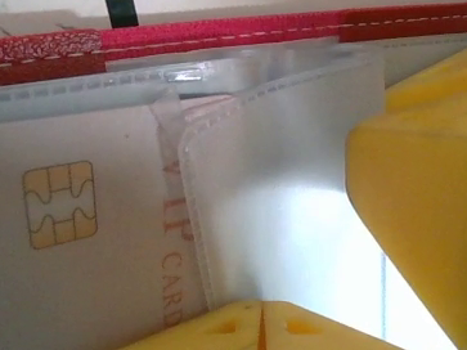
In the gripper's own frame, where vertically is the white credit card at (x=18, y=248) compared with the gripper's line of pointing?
2.9cm up
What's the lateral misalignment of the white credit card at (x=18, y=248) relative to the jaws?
3.3cm left
